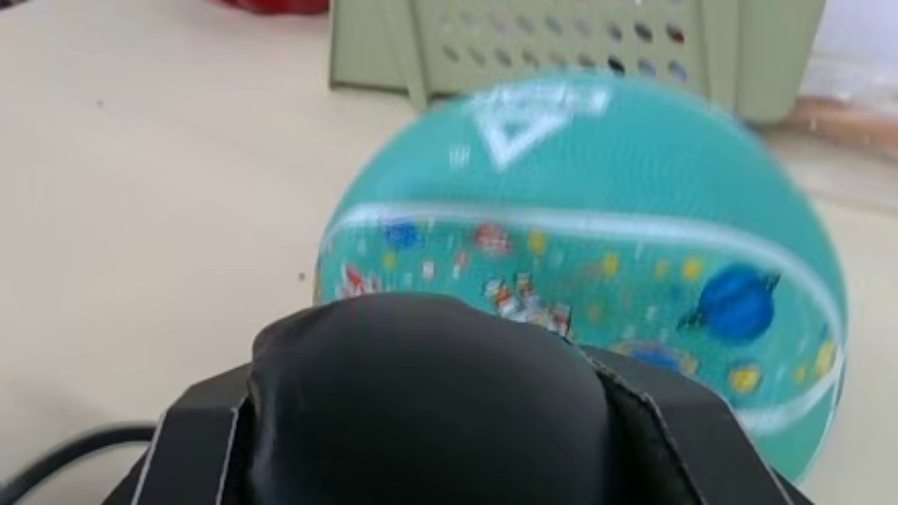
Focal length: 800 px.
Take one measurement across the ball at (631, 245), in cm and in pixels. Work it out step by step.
True span ~ 14.9 cm
Opposite edges: (382, 152), (845, 326)
Span in pixels = sqrt((845 - 382)**2 + (326 - 152)**2) = 495 px
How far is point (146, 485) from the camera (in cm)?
6.6
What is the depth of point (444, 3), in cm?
51.3
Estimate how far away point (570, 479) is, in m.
0.066
